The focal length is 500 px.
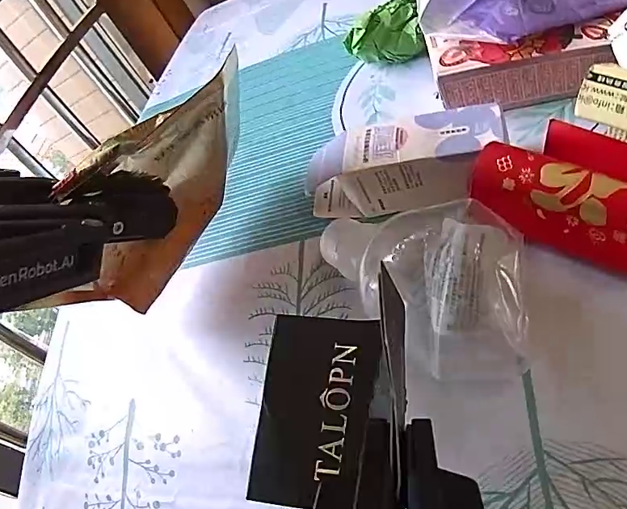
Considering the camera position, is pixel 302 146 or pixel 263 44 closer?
pixel 302 146

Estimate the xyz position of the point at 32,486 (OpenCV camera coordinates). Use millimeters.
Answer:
(-212, 158, 291)

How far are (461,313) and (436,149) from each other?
0.294 ft

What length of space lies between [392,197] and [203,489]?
186 mm

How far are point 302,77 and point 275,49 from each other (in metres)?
0.086

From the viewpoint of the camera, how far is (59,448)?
0.298 metres

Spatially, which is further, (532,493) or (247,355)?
(247,355)

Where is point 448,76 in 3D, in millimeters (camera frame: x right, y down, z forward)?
(76, -107, 273)

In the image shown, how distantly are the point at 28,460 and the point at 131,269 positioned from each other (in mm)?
223

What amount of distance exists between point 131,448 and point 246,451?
0.085 metres

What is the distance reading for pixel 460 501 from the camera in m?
0.083

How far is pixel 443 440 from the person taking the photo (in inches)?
7.65

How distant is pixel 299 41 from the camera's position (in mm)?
459

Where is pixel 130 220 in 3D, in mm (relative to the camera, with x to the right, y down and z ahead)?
(-76, -15, 197)

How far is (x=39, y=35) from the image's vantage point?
71.7 cm

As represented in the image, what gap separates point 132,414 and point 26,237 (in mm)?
158

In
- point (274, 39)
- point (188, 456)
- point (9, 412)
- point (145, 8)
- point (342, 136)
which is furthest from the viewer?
point (145, 8)

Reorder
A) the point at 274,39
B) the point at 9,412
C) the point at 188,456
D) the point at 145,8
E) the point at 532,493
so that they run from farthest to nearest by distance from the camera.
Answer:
the point at 145,8 > the point at 9,412 > the point at 274,39 > the point at 188,456 > the point at 532,493

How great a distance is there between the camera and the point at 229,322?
0.938 ft

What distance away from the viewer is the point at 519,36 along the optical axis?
24.6 cm

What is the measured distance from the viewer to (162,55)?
0.944 metres

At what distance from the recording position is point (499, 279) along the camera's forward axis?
0.192 m
